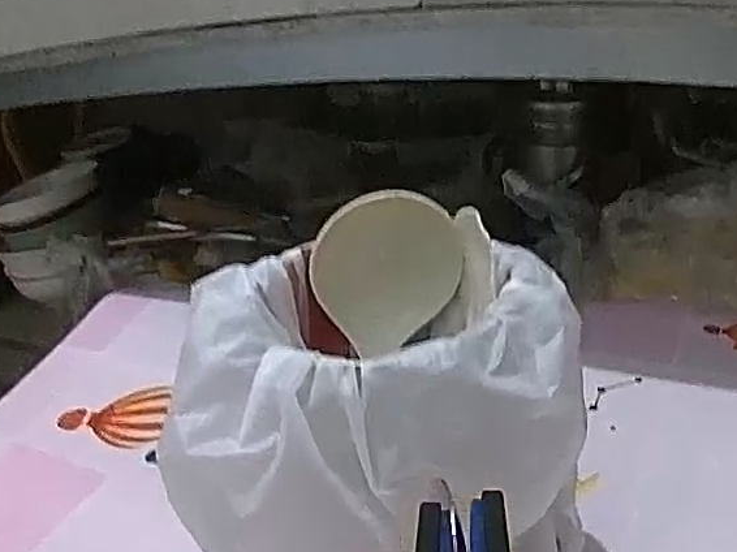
Before the grasp: does the spoon at pixel (386,261) fit within a 3 cm grip aperture? Answer yes or no.
no
What is the distance between the spoon at pixel (386,261) and the thin white plastic bag at pixel (300,466), measured point to point?
10 cm
Which is farther out, the spoon at pixel (386,261) or the thin white plastic bag at pixel (300,466)?
the spoon
